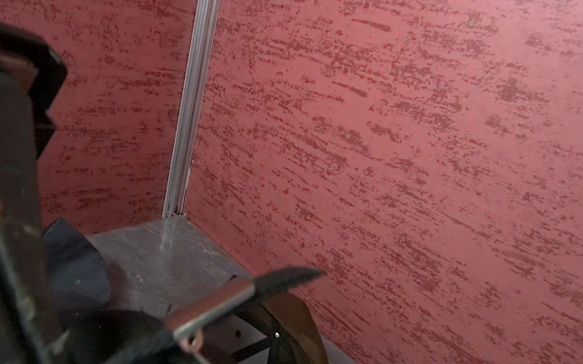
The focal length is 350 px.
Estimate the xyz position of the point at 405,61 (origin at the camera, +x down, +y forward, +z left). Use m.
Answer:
(-0.153, 0.517, -0.152)

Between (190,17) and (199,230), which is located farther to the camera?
(199,230)

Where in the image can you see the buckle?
(214, 309)

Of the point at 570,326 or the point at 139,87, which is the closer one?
the point at 570,326

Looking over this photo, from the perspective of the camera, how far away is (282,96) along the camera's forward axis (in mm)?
650

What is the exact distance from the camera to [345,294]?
0.610 m

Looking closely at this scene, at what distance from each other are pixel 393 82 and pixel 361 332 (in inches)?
14.71

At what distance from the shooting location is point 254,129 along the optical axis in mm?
700

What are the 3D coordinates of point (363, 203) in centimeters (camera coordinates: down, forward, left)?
(3.4, 57.3, -11.0)

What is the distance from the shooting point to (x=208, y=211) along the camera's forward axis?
81.1 centimetres

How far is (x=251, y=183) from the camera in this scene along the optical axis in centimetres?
72.2

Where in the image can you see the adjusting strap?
(287,278)

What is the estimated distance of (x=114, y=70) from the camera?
0.634 m

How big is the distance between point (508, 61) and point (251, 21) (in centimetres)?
43.1

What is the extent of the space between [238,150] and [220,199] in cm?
12.1

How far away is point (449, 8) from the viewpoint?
47.9cm

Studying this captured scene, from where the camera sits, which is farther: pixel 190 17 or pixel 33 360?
pixel 190 17

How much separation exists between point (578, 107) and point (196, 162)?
2.184 feet

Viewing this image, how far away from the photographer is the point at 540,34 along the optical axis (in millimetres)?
430
